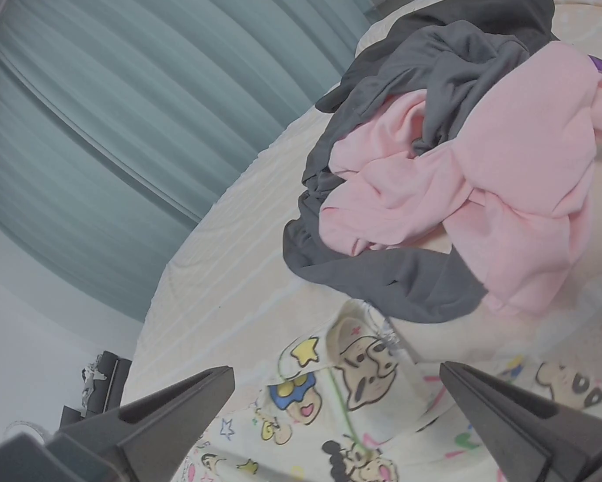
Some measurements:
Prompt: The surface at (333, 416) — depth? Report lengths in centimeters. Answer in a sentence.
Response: From the viewpoint of this photo, the surface at (333, 416) is 11.8 cm away.

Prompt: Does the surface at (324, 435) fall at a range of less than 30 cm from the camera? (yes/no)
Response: Yes

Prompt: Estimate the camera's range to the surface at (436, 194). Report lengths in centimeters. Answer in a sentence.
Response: The camera is separated from the surface at (436, 194) by 11.8 cm.

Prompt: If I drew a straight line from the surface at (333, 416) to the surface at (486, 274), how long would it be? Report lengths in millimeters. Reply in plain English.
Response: Straight-line distance, the surface at (333, 416) to the surface at (486, 274): 123 mm.

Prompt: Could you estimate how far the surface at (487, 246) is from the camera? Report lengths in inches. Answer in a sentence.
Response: The estimated depth of the surface at (487, 246) from the camera is 3.5 in.

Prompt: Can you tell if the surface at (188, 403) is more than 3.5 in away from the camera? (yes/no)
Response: No

